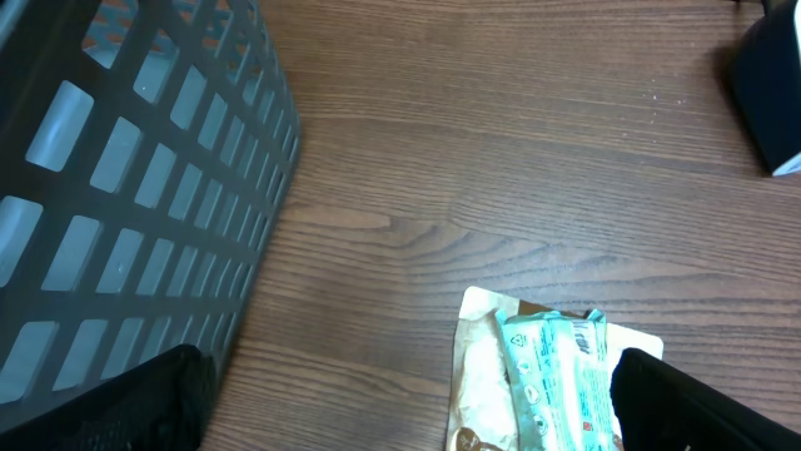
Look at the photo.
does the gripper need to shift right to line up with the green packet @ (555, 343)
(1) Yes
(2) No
1
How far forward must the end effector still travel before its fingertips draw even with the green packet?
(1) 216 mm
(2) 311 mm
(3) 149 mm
3
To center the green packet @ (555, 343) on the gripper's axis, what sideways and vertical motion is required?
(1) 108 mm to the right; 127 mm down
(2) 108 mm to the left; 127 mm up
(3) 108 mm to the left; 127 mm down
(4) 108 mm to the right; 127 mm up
1
